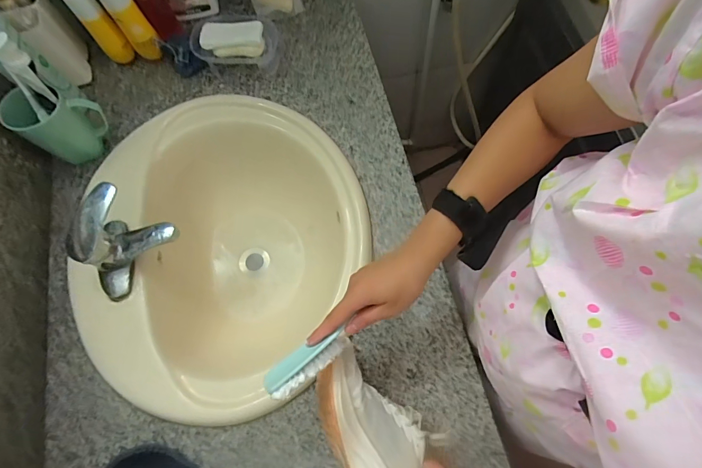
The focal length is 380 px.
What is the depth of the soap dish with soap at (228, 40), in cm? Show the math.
Edges: (189, 39), (278, 46)
True size ≈ 16.8 cm
Size in the image = √((278 - 189)² + (46 - 39)²) = 89 px
Distance from the camera = focal length × true size / size in the image = 380 × 16.8 / 89 = 71.7 cm
